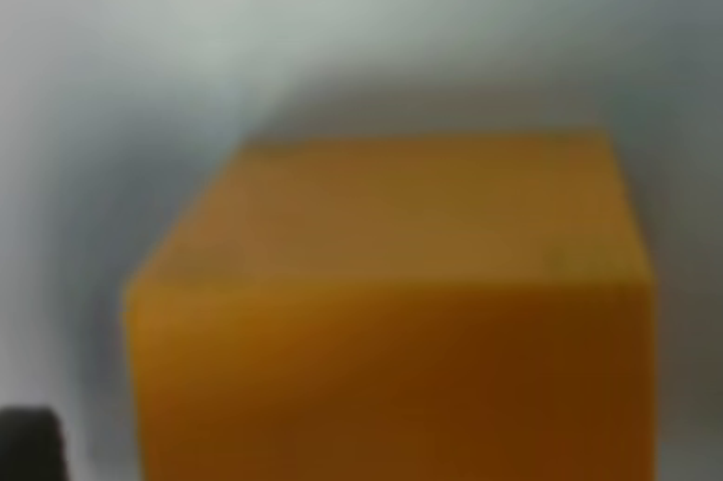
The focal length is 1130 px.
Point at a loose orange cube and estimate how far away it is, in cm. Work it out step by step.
Location: (387, 370)
Edge pixels: (131, 370), (655, 370)
Apparent size = 655 - 131 = 524 px
True size: about 3.9 cm
Distance from the camera = focal length * true size / apparent size = 1130 * 3.9 / 524 = 8.4 cm
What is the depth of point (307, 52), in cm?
12.0
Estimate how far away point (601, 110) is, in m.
0.121
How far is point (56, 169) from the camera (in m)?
0.125
